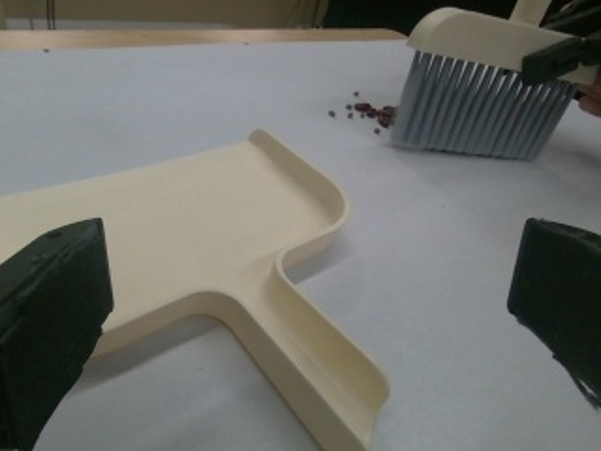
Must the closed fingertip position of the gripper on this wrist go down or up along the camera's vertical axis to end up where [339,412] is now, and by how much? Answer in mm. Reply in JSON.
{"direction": "down", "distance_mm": 59}

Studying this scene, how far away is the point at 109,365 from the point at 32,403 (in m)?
0.088

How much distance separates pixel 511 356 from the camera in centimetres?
19.6

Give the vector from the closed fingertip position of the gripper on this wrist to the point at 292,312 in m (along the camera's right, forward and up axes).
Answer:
(-0.004, 0.059, -0.034)

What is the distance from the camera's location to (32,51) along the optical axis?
306mm

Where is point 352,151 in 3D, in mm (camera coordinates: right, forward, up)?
(38, 310, 56)

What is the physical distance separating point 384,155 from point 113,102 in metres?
0.202

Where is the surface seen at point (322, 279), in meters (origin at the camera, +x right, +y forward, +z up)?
(0.010, 0.201, -0.026)

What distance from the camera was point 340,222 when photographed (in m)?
0.208

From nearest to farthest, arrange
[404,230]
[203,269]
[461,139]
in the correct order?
[203,269]
[404,230]
[461,139]

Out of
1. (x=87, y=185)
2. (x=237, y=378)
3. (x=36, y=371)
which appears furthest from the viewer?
(x=87, y=185)

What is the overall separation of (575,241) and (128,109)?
271mm

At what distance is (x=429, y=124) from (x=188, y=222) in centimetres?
21.1

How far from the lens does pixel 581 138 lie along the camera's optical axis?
46.2 cm

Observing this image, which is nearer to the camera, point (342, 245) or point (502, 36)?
point (342, 245)

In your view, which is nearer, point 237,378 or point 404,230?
point 237,378

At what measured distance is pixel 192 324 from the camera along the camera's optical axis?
0.533ft

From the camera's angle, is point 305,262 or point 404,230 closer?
point 305,262

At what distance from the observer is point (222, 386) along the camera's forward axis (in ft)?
0.481

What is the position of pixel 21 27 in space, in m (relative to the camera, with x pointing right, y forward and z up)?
(-0.885, 1.215, 0.630)

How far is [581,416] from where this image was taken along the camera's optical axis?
0.591 ft

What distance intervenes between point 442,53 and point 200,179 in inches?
7.58

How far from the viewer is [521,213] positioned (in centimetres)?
30.1

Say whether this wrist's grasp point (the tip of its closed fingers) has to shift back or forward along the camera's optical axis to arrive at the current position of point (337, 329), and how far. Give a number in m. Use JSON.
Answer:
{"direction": "forward", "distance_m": 0.046}

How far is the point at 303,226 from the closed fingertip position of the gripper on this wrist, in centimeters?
11.1

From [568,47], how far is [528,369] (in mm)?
236

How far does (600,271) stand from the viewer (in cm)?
7.9
